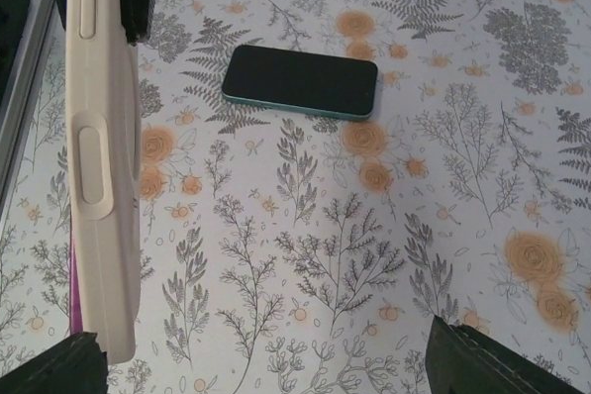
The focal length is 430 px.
1. How long would the phone @ <316, 84> be if I held it up to a ruler?
1) 318 millimeters
2) 146 millimeters
2) 146 millimeters
2. The phone @ <316, 84> or the beige case: which one is farther away from the camera?
1) the beige case
2) the phone
2) the phone
